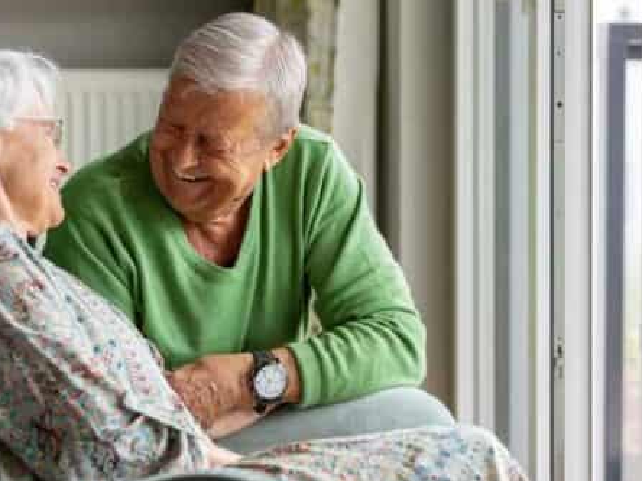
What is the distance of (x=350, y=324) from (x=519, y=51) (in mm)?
1094

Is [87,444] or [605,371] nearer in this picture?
[87,444]

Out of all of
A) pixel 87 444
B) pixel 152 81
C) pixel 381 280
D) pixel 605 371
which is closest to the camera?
pixel 87 444

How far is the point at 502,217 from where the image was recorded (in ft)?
11.3

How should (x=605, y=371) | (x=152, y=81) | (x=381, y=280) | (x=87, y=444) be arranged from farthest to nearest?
(x=152, y=81) → (x=605, y=371) → (x=381, y=280) → (x=87, y=444)

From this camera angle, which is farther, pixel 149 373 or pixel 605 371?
pixel 605 371

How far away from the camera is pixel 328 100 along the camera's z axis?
12.3 ft

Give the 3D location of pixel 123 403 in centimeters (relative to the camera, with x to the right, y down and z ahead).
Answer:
(-22, 18, 181)

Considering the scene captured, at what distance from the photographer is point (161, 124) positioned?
2.34 m

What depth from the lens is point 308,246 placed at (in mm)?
2450

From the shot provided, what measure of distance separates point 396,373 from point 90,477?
2.17 ft

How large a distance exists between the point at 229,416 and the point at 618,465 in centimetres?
147

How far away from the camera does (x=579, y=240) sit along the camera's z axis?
3.02 m

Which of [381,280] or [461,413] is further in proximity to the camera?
[461,413]

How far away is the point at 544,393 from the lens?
3.13 meters

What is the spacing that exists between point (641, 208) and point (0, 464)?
1.24 metres

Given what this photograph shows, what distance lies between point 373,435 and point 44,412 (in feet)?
1.44

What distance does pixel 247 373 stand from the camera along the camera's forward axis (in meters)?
2.25

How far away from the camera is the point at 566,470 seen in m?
3.07

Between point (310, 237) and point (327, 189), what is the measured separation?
8cm

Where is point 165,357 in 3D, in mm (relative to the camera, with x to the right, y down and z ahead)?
(-221, 166, 2343)

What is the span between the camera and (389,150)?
12.7 ft

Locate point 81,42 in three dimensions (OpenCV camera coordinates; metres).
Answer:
(-0.66, -0.55, 4.52)
